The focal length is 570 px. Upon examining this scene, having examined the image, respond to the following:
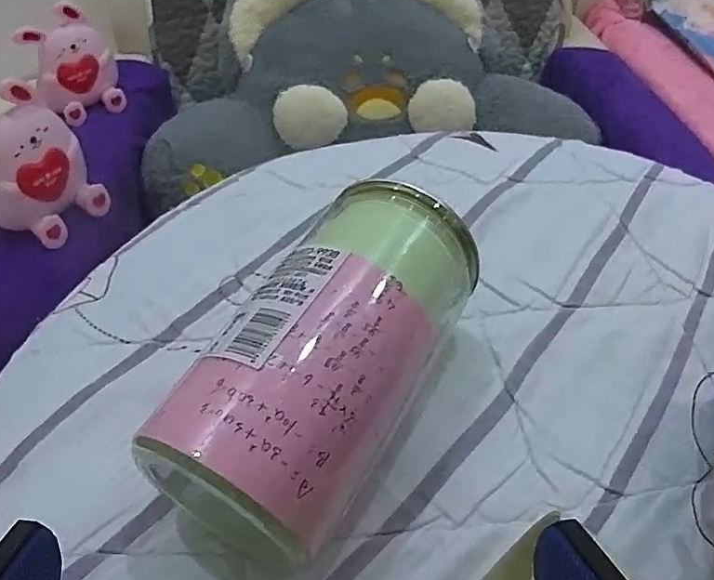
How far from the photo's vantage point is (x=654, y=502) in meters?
0.197

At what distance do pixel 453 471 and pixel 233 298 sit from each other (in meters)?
0.128

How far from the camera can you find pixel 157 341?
24.5 cm

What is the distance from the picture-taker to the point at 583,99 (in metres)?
0.773

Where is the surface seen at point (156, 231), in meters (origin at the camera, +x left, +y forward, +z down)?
(0.107, 0.297, -0.033)

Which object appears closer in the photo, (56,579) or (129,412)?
(56,579)

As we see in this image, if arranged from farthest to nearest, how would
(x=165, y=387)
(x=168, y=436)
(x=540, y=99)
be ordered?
(x=540, y=99) → (x=165, y=387) → (x=168, y=436)

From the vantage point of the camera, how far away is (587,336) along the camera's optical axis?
254 mm

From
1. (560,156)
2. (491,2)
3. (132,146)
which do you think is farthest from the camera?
(491,2)

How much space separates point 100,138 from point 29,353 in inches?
18.48

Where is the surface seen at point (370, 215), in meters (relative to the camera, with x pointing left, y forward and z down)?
(-0.005, 0.207, -0.027)

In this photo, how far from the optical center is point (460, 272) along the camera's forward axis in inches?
8.51

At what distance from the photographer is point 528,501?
19.8 cm

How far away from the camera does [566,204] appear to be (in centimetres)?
31.9

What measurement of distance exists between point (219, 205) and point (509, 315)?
16.6cm

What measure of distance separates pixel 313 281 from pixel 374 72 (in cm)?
63.7

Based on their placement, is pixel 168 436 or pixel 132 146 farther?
pixel 132 146

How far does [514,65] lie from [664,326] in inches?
28.25

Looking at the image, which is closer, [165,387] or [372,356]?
[372,356]

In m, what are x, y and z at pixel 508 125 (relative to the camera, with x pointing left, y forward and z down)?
(-0.210, 0.753, -0.228)

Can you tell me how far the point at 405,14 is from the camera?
2.418 ft

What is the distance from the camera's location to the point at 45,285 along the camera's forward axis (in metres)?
0.481

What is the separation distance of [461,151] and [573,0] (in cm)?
89.8
